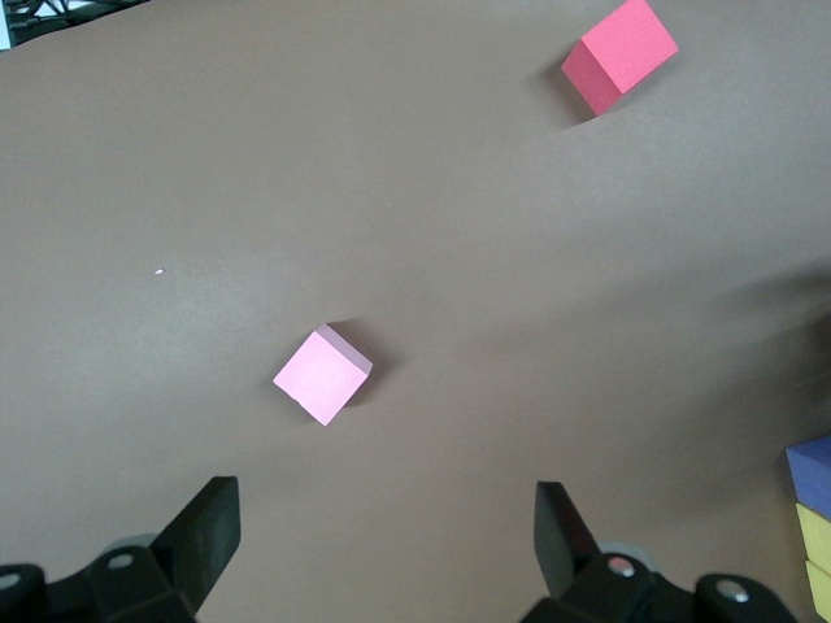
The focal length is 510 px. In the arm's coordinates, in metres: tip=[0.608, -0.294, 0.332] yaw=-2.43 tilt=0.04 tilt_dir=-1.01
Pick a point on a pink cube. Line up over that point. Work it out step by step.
Pink cube: pixel (627, 46)
Spot straight below the gripper: (408, 362)
Offset right in the image: about 0.193 m
Offset up in the image: about 0.273 m
Image right, in the arm's axes = (cos(yaw), sin(yaw)) = (cos(-2.43), sin(-2.43)) = (-0.757, -0.653)
Image up, in the arm's axes = (-sin(yaw), cos(yaw)) = (0.653, -0.757)
Move = offset right * image right + offset up * image up = 0.193 * (-0.757, -0.653) + 0.273 * (0.653, -0.757) = (0.032, -0.333) m
Target = tip + move = (0.608, -0.294) + (0.032, -0.333) = (0.640, -0.627) m
Distance to move = sqrt(0.032^2 + (-0.333)^2) = 0.335 m
Lined up before moving (within 0.02 m)? 0.335 >= 0.02, so no
